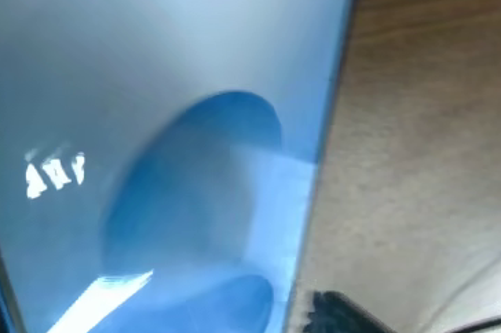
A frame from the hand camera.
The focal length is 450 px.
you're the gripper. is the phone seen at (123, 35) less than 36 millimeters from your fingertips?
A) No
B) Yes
A
